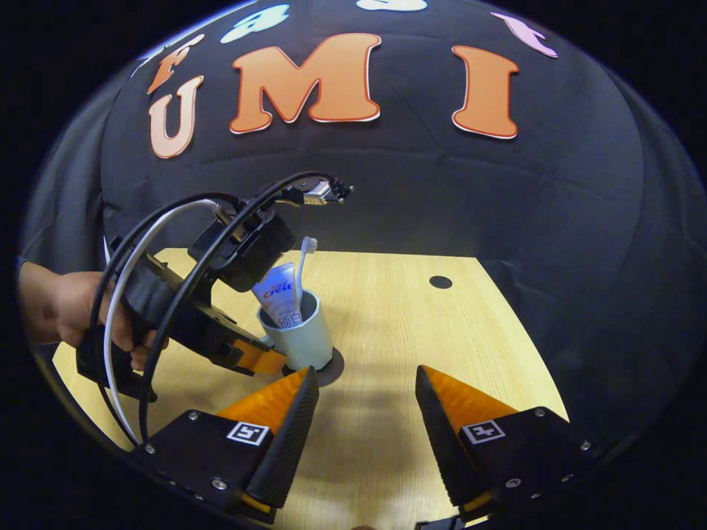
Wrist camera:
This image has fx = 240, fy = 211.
Prompt: Depth estimate for pixel column 414, row 338, please. (in cm)
Response: 36.3

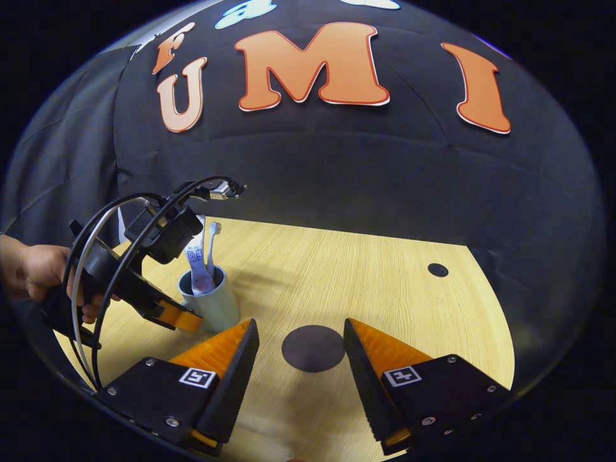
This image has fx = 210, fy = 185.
Prompt: Depth estimate for pixel column 321, row 145, please. (in cm)
Response: 48.5

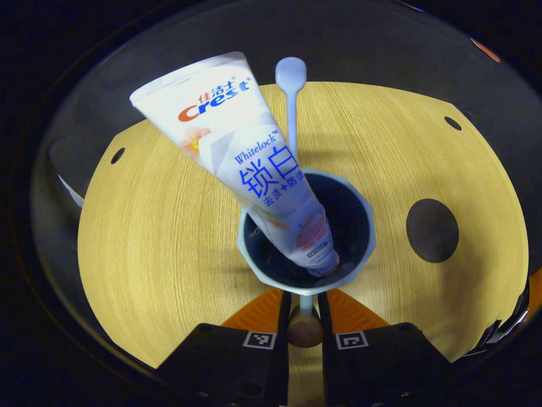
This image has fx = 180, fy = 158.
Prompt: Depth estimate for pixel column 239, row 265, please. (in cm)
Response: 17.7

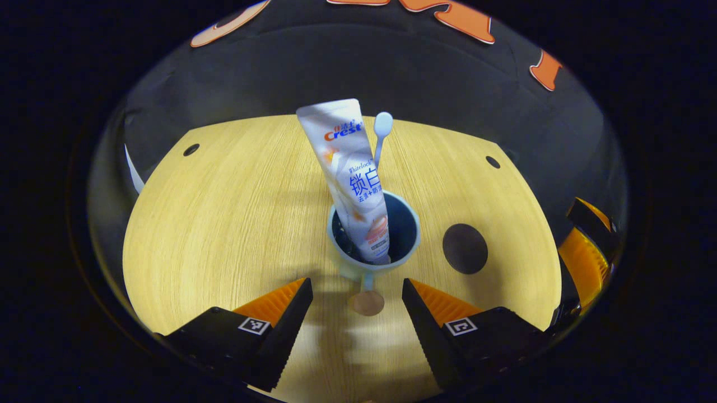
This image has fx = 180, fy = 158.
Prompt: Depth estimate for pixel column 401, row 273, please. (in cm)
Response: 20.5

